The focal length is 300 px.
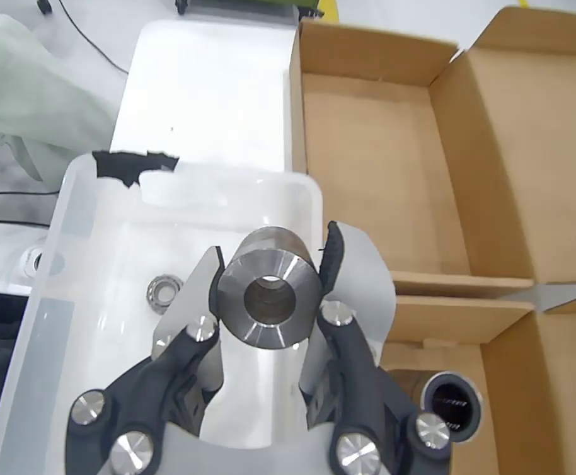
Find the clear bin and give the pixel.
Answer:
(26, 332)

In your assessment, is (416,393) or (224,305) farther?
(416,393)

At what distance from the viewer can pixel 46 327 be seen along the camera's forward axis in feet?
0.620

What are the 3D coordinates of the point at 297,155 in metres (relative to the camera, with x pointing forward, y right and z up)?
(0.320, 0.007, 0.084)

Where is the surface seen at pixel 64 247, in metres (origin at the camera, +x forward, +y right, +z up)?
(0.203, -0.163, -0.007)

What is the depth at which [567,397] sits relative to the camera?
0.773 ft

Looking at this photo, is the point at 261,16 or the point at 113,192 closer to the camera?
the point at 113,192

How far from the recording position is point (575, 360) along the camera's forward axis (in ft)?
0.795

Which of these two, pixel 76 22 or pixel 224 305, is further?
pixel 76 22

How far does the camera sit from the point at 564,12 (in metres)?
0.350

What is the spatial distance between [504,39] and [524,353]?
360 millimetres

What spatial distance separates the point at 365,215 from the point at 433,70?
0.237 metres

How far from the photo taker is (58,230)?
19.6cm

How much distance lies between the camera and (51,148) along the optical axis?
20.77 inches

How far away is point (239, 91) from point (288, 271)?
35.9 cm

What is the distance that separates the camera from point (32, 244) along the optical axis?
48.0cm

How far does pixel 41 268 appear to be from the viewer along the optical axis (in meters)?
0.183

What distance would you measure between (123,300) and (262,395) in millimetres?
158
